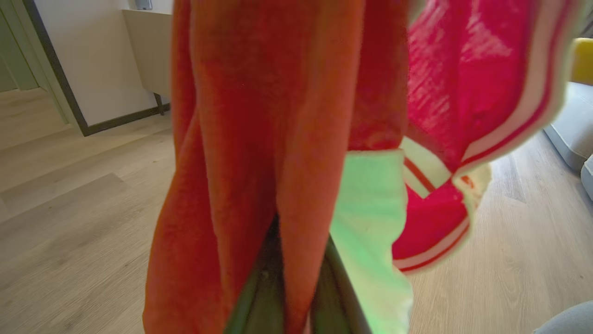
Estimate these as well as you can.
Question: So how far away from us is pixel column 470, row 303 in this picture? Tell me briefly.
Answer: Looks like 568 mm.

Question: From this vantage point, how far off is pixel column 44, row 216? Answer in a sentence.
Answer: Its depth is about 707 mm.

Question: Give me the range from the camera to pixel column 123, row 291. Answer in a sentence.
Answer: Pixel column 123, row 291 sits about 535 mm away.

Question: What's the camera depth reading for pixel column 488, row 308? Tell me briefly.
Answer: 558 mm, roughly.

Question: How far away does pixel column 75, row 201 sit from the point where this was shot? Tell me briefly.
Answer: Close to 774 mm.

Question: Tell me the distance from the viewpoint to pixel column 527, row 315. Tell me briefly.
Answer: Depth: 546 mm.

